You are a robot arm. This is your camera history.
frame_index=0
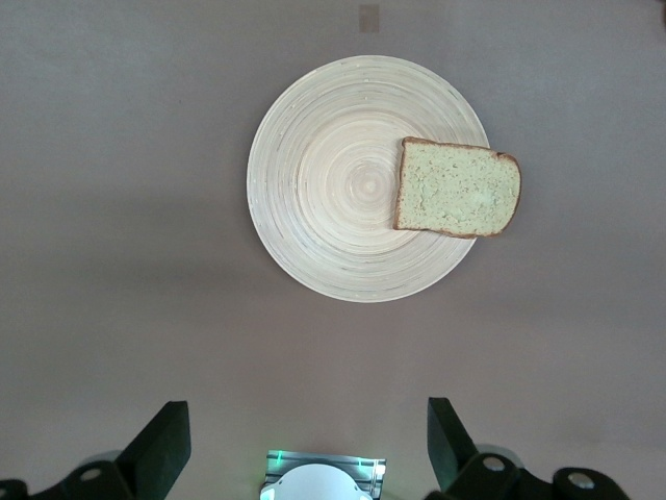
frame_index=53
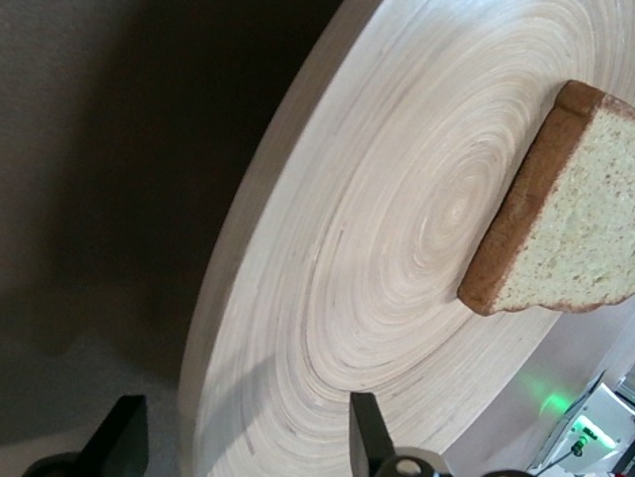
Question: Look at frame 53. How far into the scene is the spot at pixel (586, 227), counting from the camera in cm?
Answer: 26.9cm.

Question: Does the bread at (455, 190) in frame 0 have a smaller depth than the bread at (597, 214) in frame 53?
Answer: No.

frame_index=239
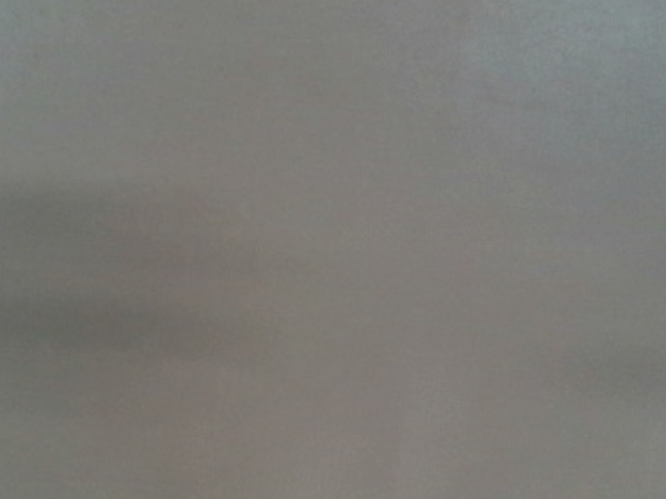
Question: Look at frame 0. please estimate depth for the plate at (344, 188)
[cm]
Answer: 52.6cm.

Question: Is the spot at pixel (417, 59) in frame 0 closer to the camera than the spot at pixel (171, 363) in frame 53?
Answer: No.

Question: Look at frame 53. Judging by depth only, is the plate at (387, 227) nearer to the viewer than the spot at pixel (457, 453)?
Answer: Yes.

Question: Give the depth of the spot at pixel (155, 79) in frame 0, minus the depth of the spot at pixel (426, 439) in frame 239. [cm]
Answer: -10.4cm.

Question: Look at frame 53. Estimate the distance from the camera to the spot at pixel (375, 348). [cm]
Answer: 23.5cm.

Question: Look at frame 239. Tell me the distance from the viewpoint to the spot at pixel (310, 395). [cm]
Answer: 58.8cm.

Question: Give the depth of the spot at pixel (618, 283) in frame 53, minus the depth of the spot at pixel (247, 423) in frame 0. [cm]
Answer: -33.1cm.

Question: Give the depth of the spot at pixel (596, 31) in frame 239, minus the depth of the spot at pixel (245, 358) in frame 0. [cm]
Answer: -8.6cm.

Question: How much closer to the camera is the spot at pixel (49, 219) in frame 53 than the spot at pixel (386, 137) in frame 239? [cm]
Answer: 42.1cm.

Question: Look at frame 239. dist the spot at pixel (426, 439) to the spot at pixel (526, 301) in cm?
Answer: 14.8cm.

